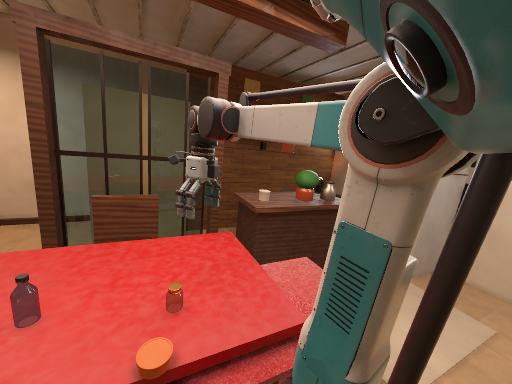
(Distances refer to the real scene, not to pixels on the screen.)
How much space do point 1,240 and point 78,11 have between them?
9.289 feet

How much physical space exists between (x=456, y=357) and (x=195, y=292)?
210.4cm

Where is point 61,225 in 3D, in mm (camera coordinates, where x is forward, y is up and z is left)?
(1908, -297, 1725)

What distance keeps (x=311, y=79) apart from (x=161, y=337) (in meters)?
4.100

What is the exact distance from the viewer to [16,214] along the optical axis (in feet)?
10.040

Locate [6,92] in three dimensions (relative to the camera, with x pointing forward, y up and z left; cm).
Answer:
(274.3, 126.9, 318.1)

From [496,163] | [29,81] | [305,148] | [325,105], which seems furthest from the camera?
[305,148]

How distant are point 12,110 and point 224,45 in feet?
9.489

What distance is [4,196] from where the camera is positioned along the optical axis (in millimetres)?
2962

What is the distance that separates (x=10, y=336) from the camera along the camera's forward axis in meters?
0.707

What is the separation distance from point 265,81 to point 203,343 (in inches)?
138.96

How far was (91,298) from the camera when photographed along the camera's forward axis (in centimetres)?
90.0

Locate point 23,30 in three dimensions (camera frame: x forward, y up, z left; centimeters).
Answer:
(145.8, 109.4, 157.6)

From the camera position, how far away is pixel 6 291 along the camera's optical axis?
2.918ft

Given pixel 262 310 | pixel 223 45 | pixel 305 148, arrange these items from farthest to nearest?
pixel 305 148
pixel 223 45
pixel 262 310

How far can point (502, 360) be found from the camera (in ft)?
5.542

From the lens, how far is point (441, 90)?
2.67 inches

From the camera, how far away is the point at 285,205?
7.156ft

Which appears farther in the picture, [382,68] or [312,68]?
[312,68]

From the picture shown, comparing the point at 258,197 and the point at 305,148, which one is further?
the point at 305,148

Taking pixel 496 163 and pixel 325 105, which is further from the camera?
pixel 325 105

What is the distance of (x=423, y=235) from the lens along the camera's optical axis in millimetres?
2603

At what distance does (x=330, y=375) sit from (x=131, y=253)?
1.314 meters
